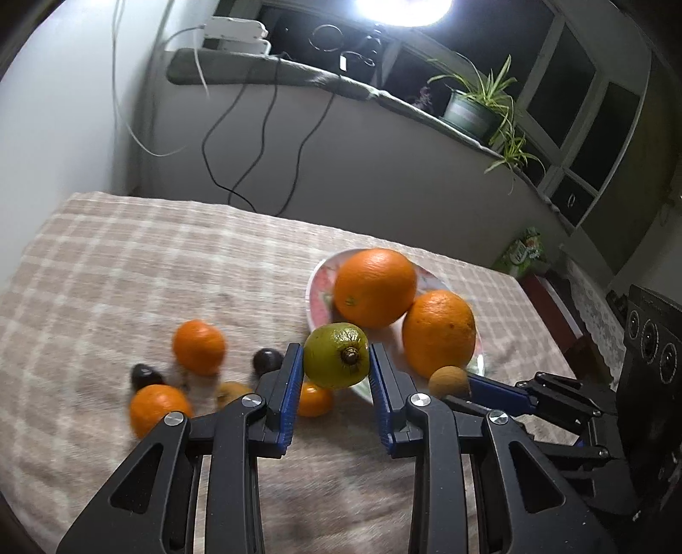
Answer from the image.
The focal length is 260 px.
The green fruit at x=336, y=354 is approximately 29 mm in width.
